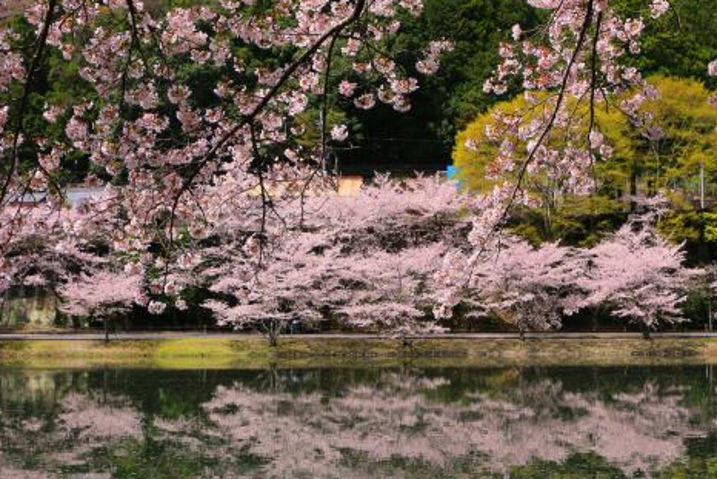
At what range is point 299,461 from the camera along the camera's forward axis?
1782 centimetres

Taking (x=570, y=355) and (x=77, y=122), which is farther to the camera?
(x=570, y=355)

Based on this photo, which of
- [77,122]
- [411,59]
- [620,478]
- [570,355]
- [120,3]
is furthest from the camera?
[411,59]

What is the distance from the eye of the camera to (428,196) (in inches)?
1662

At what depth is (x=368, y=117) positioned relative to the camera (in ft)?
180

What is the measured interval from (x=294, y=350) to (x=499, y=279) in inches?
276

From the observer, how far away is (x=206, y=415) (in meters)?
23.3

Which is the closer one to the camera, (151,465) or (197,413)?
(151,465)

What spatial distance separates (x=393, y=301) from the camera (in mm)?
37957

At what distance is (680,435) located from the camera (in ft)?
65.8

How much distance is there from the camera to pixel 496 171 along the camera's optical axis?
10966 millimetres

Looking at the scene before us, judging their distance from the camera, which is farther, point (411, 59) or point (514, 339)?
point (411, 59)

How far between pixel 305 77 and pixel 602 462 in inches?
403

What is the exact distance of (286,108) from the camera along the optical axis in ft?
36.0

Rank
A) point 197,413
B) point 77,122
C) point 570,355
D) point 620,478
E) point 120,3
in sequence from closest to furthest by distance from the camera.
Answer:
point 120,3 < point 77,122 < point 620,478 < point 197,413 < point 570,355

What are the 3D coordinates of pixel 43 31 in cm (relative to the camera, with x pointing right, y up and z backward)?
(-140, 92, -550)

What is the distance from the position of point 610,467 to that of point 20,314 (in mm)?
31516

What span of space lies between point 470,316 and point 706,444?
23004mm

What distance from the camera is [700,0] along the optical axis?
55.1 metres

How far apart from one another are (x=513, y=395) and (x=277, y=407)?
5.41m

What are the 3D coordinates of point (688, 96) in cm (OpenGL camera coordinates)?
(1116, 484, -4089)

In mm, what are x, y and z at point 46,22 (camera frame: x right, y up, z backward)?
(-1311, 913, -5201)

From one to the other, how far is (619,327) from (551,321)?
4.50 metres
